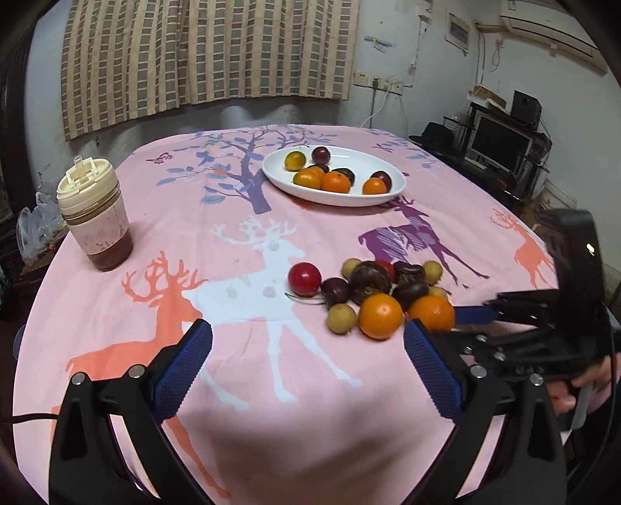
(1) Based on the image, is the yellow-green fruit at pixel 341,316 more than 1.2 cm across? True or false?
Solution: True
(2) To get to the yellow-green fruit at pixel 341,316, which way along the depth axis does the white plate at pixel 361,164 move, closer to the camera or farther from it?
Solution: Closer
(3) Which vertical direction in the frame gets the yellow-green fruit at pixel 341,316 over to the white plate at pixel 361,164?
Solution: Up
